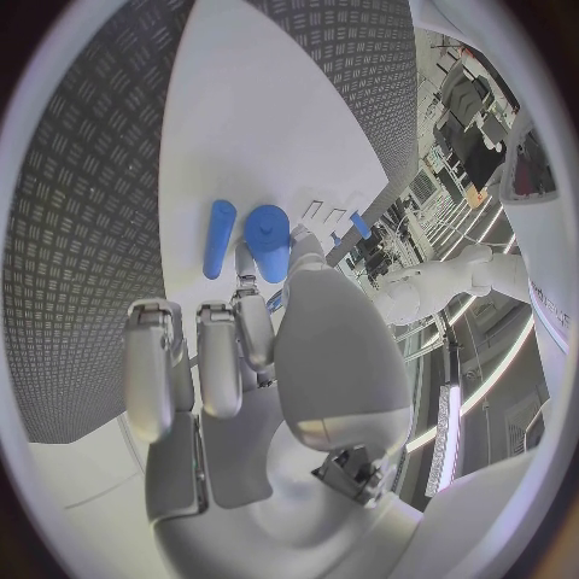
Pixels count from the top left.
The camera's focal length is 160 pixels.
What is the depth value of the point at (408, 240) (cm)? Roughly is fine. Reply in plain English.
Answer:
The point at (408, 240) lies at roughly 63 cm from the camera.
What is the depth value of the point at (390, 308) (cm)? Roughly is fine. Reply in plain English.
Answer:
The point at (390, 308) lies at roughly 32 cm from the camera.
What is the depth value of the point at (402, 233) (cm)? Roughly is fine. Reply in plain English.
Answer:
The point at (402, 233) lies at roughly 64 cm from the camera.
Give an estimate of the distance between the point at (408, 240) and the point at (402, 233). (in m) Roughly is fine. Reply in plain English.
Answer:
Straight-line distance, the point at (408, 240) to the point at (402, 233): 0.04 m.
